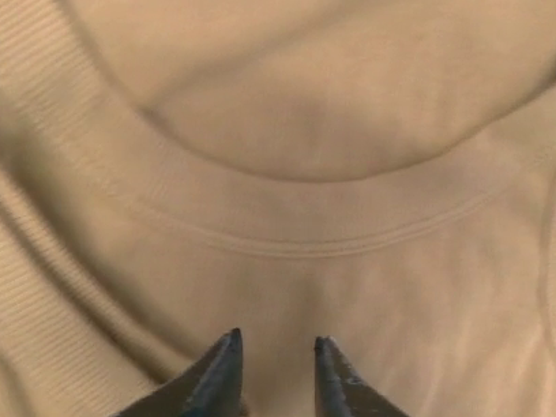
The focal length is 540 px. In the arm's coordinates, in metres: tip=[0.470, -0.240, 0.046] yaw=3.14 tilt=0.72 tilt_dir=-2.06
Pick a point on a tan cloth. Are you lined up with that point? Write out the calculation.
Tan cloth: at (169, 151)
Where the gripper would land if lowered straight down: (250, 318)
Error right in the image ~ -0.023 m
Error up in the image ~ 0.052 m
Image right, in the arm's axes = (cos(yaw), sin(yaw)) = (cos(3.14), sin(3.14)) = (-1.000, 0.002)
Image up, in the arm's axes = (-sin(yaw), cos(yaw)) = (-0.002, -1.000)
Move = error right * image right + error up * image up = -0.023 * (-1.000, 0.002) + 0.052 * (-0.002, -1.000) = (0.023, -0.052) m
Target = tip + move = (0.470, -0.240) + (0.023, -0.052) = (0.493, -0.292) m
Length of the move = sqrt(0.023**2 + (-0.052)**2) = 0.057 m
Lined up (within 0.02 m)? 0.057 >= 0.02, so no
